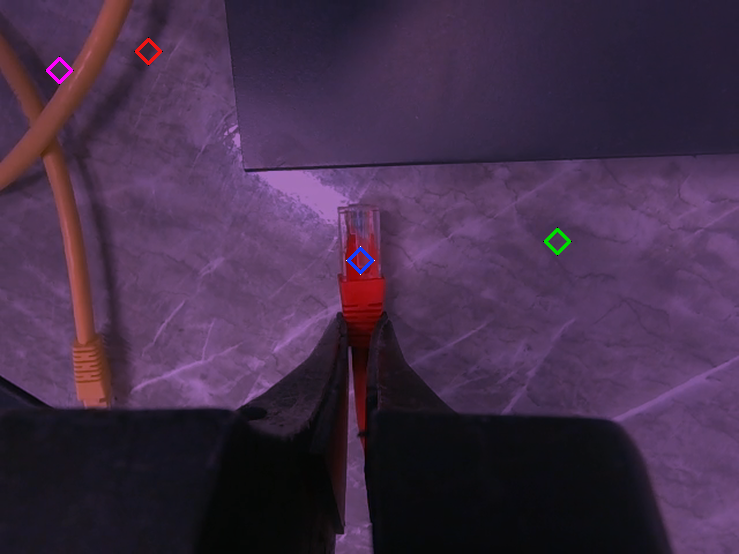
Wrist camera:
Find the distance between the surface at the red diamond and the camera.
~5.5 in
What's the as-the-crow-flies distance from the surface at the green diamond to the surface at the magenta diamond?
~6.6 in
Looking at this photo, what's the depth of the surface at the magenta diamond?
~5.7 in
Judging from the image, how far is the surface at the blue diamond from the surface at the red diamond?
~3.7 in
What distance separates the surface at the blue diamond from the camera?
~5.2 in
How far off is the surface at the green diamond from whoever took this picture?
~5.3 in
